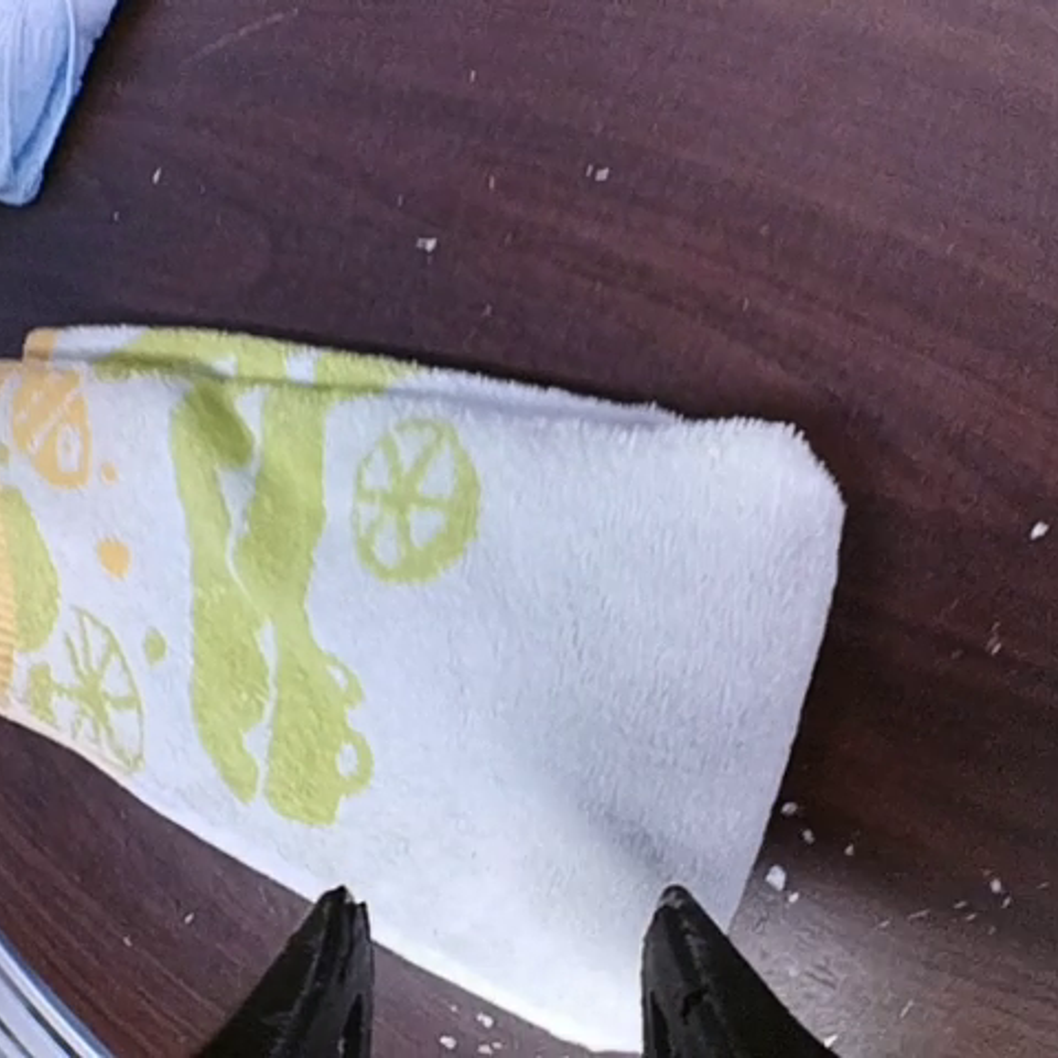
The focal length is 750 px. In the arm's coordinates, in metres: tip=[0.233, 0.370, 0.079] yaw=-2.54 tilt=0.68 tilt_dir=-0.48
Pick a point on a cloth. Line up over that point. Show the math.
Cloth: at (452, 644)
Where the gripper would land: (583, 851)
Gap right in the image ≈ -0.025 m
Gap up in the image ≈ 0.040 m
Image right, in the arm's axes = (cos(yaw), sin(yaw)) = (cos(-2.54), sin(-2.54)) = (-0.824, -0.566)
Image up, in the arm's axes = (-sin(yaw), cos(yaw)) = (0.566, -0.824)
Move = gap right · image right + gap up · image up = -0.025 · (-0.824, -0.566) + 0.040 · (0.566, -0.824) = (0.043, -0.019) m
Target = tip + move = (0.233, 0.370) + (0.043, -0.019) = (0.276, 0.351) m
Distance to move = √(0.043² + (-0.019)²) = 0.047 m
Lined up before the move (within 0.02 m)? 0.047 ≥ 0.02, so no
